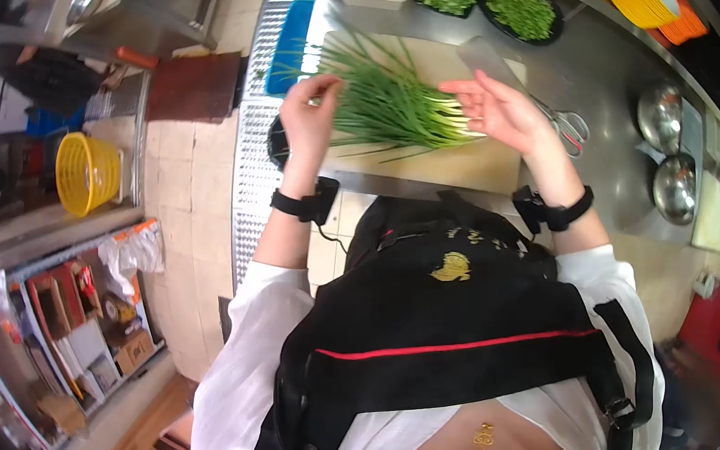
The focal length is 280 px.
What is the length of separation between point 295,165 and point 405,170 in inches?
9.71

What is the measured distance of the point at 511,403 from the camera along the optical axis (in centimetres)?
13.6

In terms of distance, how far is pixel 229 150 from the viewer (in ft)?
4.286

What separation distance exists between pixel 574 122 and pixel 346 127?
0.517 m

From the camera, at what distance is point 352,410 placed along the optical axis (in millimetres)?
150

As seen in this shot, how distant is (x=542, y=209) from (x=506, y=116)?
0.130 meters

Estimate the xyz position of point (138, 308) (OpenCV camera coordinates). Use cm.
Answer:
(-145.6, 56.7, 136.5)

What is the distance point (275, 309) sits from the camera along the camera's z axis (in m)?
0.290

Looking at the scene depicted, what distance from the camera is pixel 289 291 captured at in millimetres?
336

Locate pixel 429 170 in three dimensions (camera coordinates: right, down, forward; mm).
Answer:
(129, -100, 501)

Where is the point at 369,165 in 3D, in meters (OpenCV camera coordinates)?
(0.018, -0.116, 0.539)

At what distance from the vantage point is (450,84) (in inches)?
11.95

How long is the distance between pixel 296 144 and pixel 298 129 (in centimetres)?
2.1

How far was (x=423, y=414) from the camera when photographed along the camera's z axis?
0.470ft

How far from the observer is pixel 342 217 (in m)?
1.363

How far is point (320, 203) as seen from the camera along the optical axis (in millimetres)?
407

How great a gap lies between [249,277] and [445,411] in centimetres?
30.0
